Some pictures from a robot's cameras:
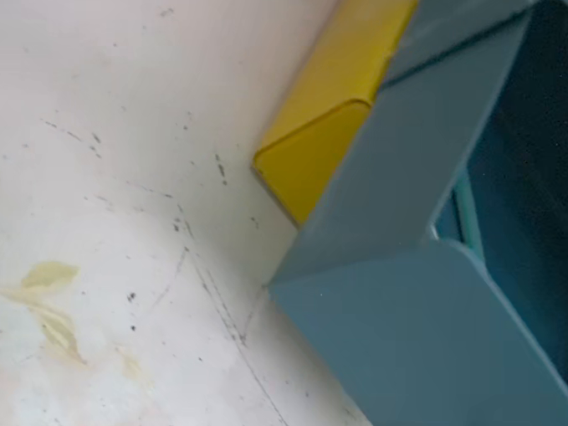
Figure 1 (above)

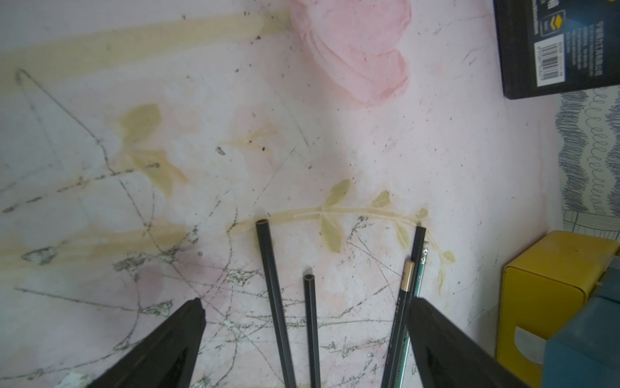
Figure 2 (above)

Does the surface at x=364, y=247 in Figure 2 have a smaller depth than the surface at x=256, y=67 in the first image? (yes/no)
Yes
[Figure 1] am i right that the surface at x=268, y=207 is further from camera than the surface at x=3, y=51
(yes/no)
Yes
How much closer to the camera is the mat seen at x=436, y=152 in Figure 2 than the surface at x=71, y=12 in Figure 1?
2.8 inches
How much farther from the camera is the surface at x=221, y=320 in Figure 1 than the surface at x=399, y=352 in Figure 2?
3.7 inches
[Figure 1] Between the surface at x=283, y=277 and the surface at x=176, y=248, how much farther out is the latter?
Approximately 2.8 inches
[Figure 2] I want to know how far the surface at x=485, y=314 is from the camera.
Approximately 11.9 inches
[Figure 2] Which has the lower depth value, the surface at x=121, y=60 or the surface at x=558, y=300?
The surface at x=121, y=60
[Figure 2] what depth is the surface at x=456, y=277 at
Approximately 9.8 inches
